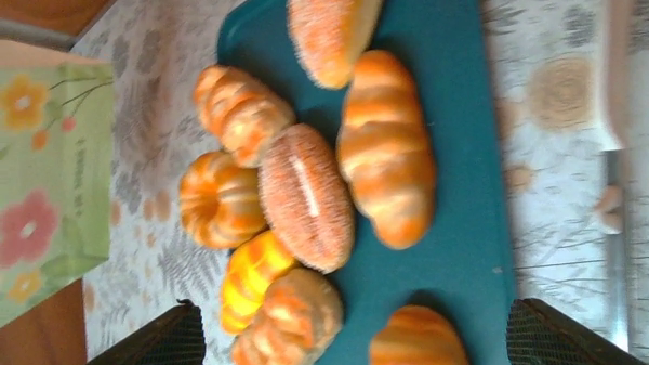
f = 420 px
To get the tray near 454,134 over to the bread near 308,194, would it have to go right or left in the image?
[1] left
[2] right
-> 1
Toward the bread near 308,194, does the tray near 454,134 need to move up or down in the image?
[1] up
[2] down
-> 2
